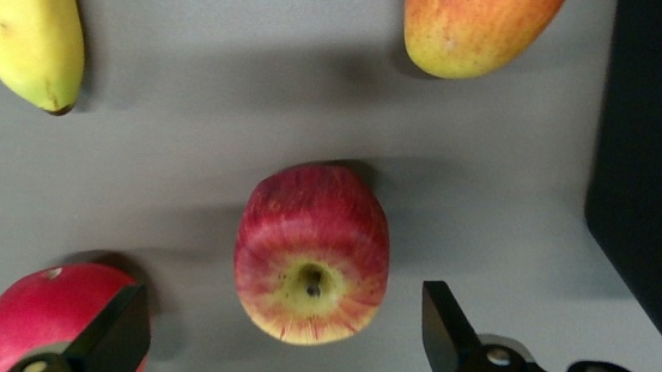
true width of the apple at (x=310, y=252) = 0.061 metres
